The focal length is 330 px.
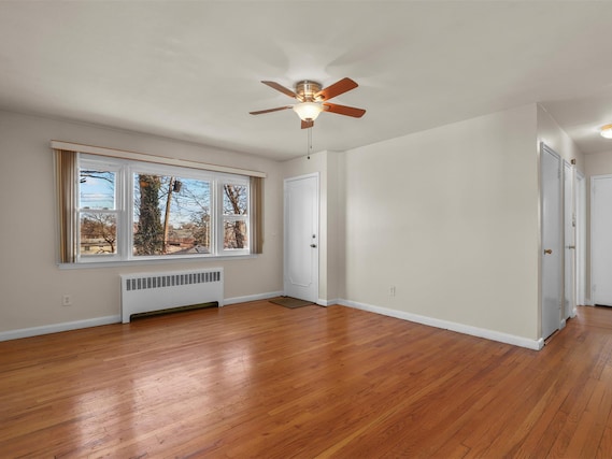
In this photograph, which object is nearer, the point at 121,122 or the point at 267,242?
the point at 121,122

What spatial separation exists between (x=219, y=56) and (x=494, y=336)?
150 inches

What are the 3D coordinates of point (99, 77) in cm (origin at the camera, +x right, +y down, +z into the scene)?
(-176, -130, 288)

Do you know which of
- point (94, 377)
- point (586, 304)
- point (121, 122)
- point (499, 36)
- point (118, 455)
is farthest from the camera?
point (586, 304)

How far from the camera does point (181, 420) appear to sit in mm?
2108

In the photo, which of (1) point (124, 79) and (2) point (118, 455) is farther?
(1) point (124, 79)

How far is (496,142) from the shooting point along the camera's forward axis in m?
3.52

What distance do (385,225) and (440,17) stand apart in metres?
3.01

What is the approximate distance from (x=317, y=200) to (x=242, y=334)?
2506mm

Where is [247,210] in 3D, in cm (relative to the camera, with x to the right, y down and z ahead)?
(-101, -34, 577)

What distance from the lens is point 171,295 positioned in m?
4.75

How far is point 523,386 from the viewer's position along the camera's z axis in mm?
2495

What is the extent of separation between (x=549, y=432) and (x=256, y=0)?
307 centimetres

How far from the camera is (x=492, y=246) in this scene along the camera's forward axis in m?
3.58

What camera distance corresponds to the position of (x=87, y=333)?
3.92 metres

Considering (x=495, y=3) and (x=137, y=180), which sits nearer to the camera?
(x=495, y=3)

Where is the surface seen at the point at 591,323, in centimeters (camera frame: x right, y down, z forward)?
(373, 122, 415)

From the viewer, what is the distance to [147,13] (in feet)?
6.61

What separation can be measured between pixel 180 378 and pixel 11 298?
98.2 inches

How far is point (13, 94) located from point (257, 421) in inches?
147

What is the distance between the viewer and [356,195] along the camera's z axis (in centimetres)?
515

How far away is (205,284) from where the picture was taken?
5086 mm

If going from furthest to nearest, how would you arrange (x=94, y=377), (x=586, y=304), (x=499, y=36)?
(x=586, y=304) > (x=94, y=377) > (x=499, y=36)
